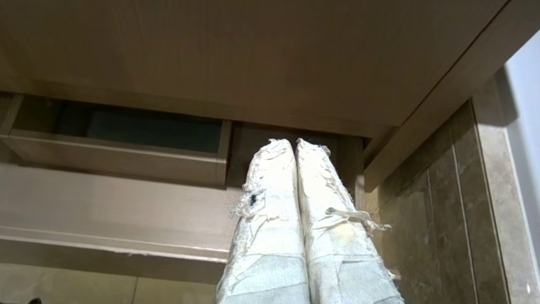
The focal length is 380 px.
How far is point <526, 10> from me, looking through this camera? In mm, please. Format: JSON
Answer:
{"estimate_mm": 419}
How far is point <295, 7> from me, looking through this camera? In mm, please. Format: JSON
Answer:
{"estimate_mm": 425}
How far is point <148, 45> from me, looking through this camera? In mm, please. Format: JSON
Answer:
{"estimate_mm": 490}
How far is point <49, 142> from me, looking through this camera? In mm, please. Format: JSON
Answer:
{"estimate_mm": 662}
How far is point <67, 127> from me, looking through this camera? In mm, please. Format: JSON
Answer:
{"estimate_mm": 775}
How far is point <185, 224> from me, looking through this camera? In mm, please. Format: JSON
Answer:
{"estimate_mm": 731}
